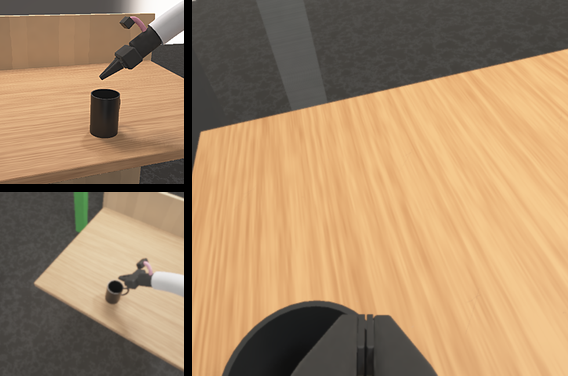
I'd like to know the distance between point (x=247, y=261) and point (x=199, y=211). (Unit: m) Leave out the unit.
0.097

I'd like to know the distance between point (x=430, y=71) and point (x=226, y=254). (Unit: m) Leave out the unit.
2.147

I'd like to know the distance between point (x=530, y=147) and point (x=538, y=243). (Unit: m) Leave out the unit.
0.128

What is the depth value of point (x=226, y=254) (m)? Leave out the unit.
0.340

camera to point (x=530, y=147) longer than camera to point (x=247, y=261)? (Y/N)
Y

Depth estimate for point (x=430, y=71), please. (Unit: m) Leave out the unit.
2.280

